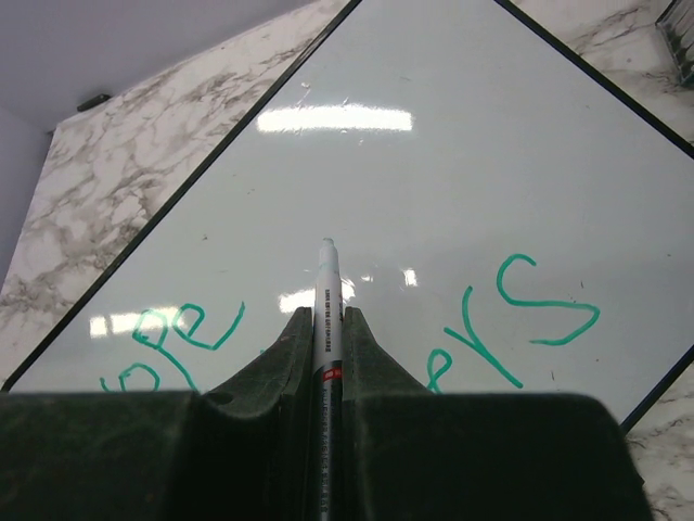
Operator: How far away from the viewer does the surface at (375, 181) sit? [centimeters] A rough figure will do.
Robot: Somewhere near 26 centimeters.
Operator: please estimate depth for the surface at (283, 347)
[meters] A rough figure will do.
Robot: Around 0.11 meters.
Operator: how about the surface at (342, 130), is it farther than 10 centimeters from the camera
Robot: Yes
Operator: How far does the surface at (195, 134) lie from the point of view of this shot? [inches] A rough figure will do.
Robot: About 23 inches.
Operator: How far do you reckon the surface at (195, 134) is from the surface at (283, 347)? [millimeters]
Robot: It comes to 556 millimeters.
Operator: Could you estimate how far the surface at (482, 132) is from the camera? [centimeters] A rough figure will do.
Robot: 26 centimeters.
